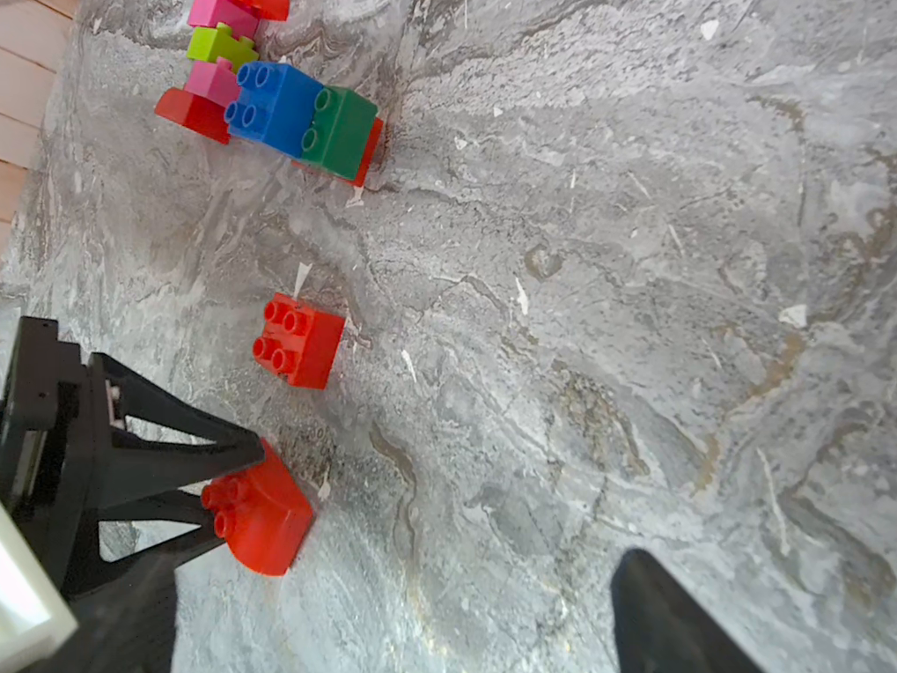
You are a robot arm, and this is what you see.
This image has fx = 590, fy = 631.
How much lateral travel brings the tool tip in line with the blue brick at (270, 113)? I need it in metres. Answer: For the blue brick at (270, 113): 0.056 metres left.
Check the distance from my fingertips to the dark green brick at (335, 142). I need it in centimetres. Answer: roughly 18.1 centimetres
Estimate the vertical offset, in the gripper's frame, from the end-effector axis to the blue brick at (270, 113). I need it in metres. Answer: You'd move 0.026 metres up.
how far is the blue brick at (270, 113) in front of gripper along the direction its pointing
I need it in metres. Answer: Around 0.181 metres to go.
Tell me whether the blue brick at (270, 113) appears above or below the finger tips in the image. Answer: In the image, the blue brick at (270, 113) is above the finger tips.
